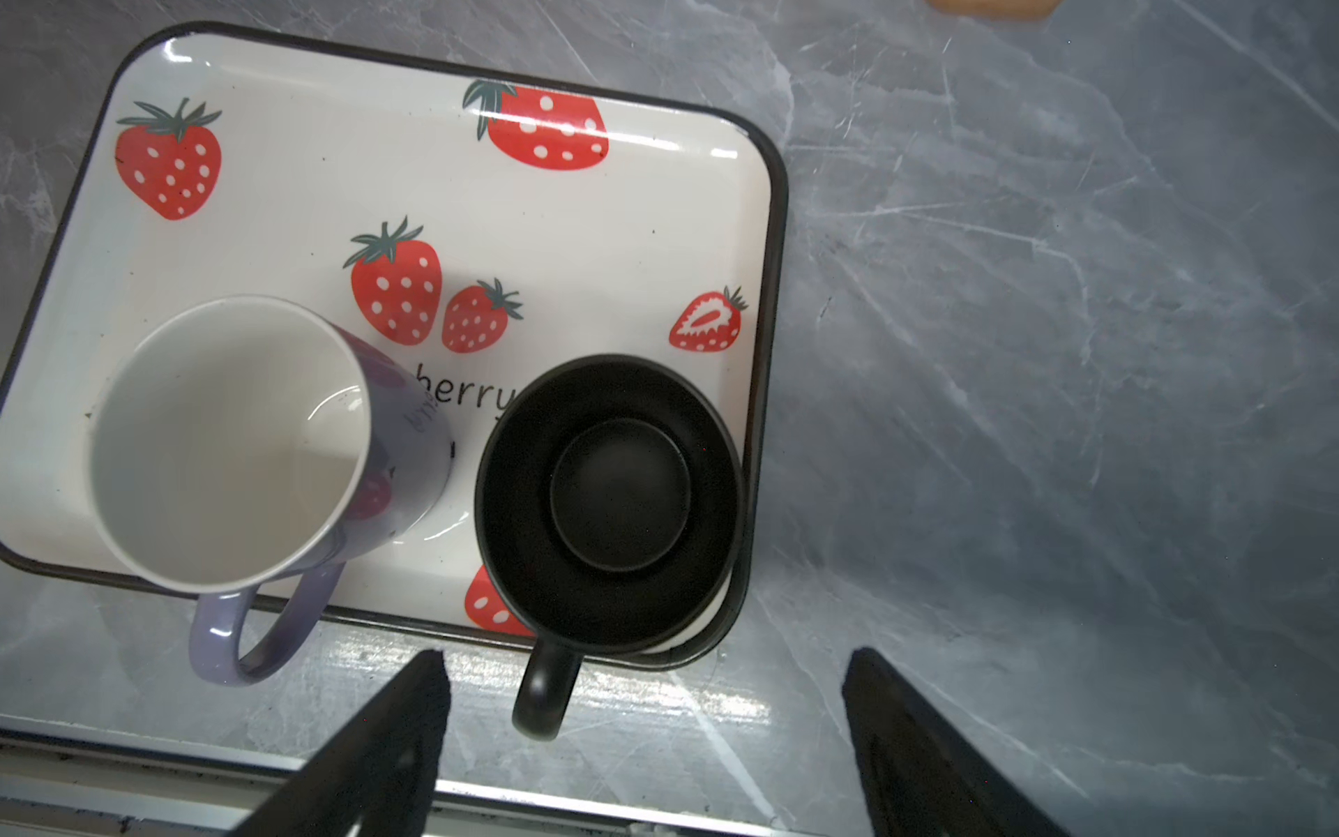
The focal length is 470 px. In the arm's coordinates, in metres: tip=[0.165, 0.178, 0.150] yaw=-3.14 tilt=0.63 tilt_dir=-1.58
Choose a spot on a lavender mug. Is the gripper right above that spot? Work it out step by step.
Lavender mug: pixel (232, 441)
Going straight down, the gripper lands at: (646, 565)
Error right in the picture: about -0.167 m
Error up in the picture: about 0.052 m
Picture right, in the arm's axes = (cos(yaw), sin(yaw)) = (cos(-3.14), sin(-3.14)) = (-1.000, -0.002)
Picture up, in the arm's axes = (-sin(yaw), cos(yaw)) = (0.002, -1.000)
Move = error right * picture right + error up * picture up = -0.167 * (-1.000, -0.002) + 0.052 * (0.002, -1.000) = (0.167, -0.052) m
Target = tip + move = (0.165, 0.178) + (0.167, -0.052) = (0.332, 0.126) m
Length of the move = sqrt(0.167^2 + (-0.052)^2) = 0.175 m
Lined up (within 0.02 m)? 0.175 >= 0.02, so no
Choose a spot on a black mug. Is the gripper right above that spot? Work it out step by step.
Black mug: pixel (613, 499)
Going straight down, the gripper lands at: (646, 565)
Error right in the picture: about -0.017 m
Error up in the picture: about 0.029 m
Picture right, in the arm's axes = (cos(yaw), sin(yaw)) = (cos(-3.14), sin(-3.14)) = (-1.000, -0.002)
Picture up, in the arm's axes = (-sin(yaw), cos(yaw)) = (0.002, -1.000)
Move = error right * picture right + error up * picture up = -0.017 * (-1.000, -0.002) + 0.029 * (0.002, -1.000) = (0.017, -0.029) m
Target = tip + move = (0.165, 0.178) + (0.017, -0.029) = (0.182, 0.149) m
Length of the move = sqrt(0.017^2 + (-0.029)^2) = 0.034 m
Lined up (within 0.02 m)? 0.034 >= 0.02, so no
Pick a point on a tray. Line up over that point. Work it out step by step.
Tray: pixel (615, 238)
Going straight down, the gripper lands at: (646, 565)
Error right in the picture: about -0.017 m
Error up in the picture: about 0.158 m
Picture right, in the arm's axes = (cos(yaw), sin(yaw)) = (cos(-3.14), sin(-3.14)) = (-1.000, -0.002)
Picture up, in the arm's axes = (-sin(yaw), cos(yaw)) = (0.002, -1.000)
Move = error right * picture right + error up * picture up = -0.017 * (-1.000, -0.002) + 0.158 * (0.002, -1.000) = (0.017, -0.158) m
Target = tip + move = (0.165, 0.178) + (0.017, -0.158) = (0.182, 0.020) m
Length of the move = sqrt(0.017^2 + (-0.158)^2) = 0.159 m
Lined up before moving (within 0.02 m)? 0.159 >= 0.02, so no
